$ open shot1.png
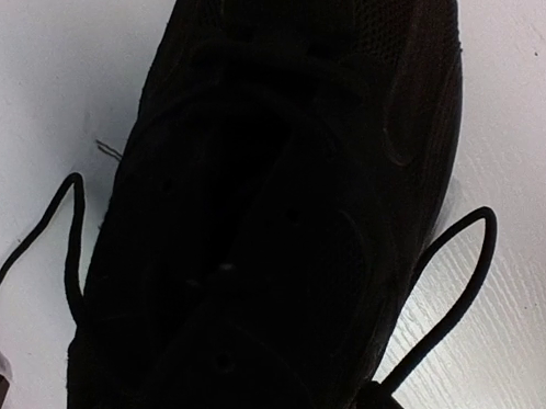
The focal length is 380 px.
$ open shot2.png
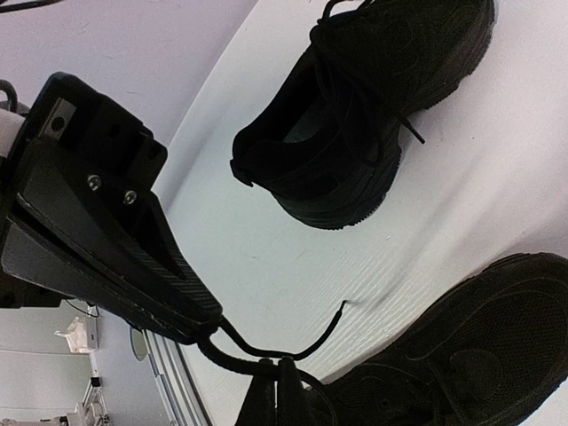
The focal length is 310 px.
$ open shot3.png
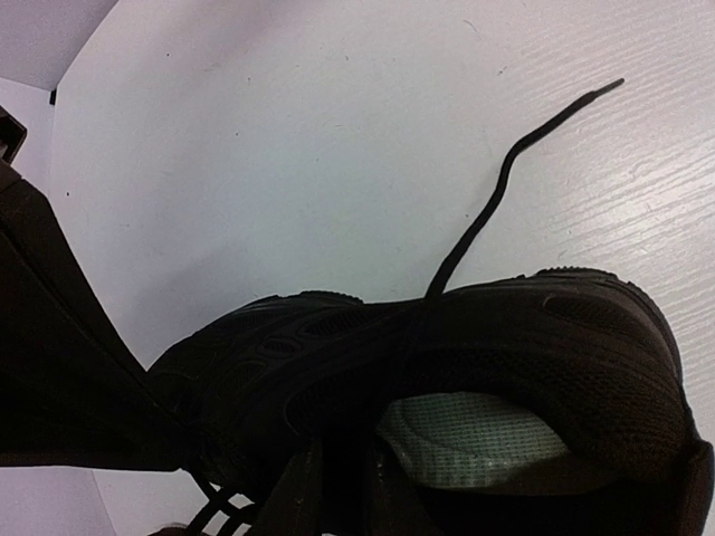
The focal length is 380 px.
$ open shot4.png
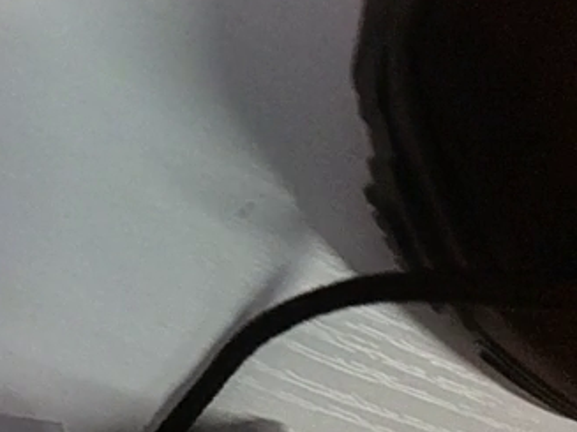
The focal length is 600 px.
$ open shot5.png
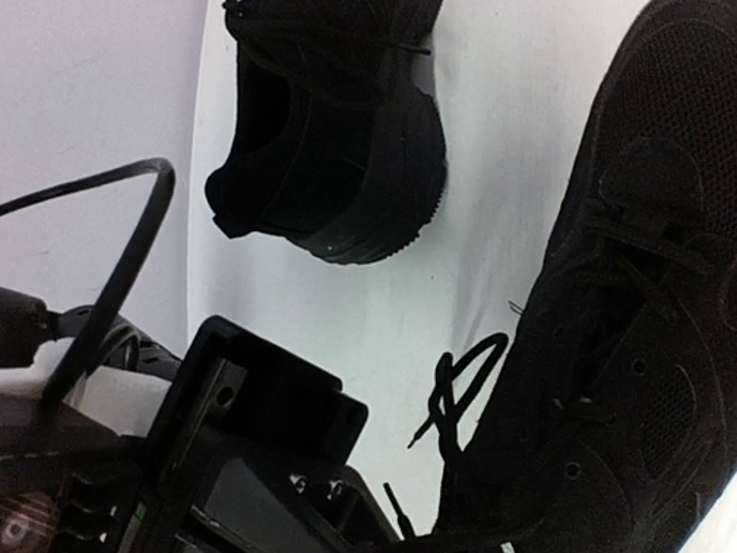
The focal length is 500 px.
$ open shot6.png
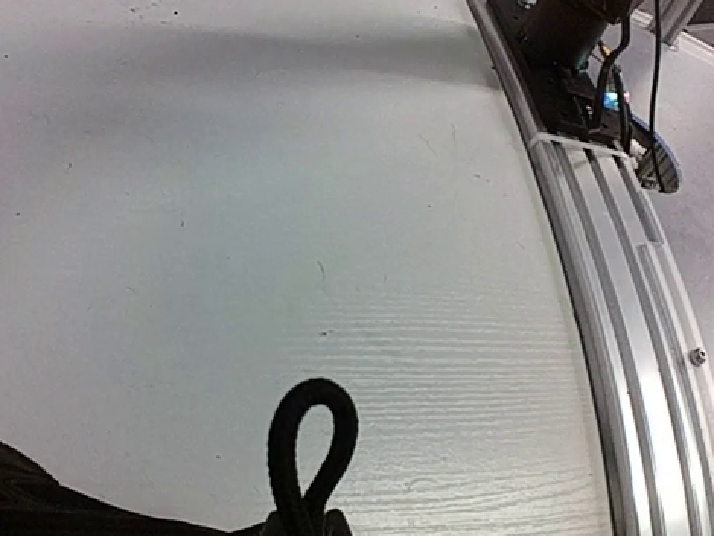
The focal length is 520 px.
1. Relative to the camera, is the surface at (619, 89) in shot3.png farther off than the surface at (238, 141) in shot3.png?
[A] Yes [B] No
B
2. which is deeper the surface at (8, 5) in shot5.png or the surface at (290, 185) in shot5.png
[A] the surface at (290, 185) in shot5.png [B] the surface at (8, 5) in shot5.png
B
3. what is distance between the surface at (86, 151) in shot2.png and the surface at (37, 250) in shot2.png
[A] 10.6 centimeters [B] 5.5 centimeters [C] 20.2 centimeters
B
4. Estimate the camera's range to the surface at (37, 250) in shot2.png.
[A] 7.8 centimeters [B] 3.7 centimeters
A
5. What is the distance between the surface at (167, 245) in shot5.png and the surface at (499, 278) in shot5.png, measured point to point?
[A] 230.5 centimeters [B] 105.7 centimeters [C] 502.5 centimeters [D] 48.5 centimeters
D
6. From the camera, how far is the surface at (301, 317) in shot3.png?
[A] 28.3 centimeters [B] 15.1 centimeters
B
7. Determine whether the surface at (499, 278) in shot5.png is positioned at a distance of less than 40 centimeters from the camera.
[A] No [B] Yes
B
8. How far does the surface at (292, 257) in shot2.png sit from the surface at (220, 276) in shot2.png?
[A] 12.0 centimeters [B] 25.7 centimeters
A
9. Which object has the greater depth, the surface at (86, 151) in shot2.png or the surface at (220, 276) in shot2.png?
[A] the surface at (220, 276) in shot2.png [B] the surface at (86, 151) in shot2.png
A
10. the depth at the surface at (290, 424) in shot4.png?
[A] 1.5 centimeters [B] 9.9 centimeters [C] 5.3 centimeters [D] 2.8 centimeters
B
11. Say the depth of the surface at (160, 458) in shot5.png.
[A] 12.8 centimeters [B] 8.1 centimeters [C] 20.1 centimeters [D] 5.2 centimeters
A
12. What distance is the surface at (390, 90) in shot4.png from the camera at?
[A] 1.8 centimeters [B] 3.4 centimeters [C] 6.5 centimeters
C
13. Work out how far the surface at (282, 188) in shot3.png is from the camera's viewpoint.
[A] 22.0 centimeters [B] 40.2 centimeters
A
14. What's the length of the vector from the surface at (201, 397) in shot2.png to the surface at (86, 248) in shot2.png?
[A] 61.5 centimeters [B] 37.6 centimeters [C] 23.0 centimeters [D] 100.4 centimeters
B
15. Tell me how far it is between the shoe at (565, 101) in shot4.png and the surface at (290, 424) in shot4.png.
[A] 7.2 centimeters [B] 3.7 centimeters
A
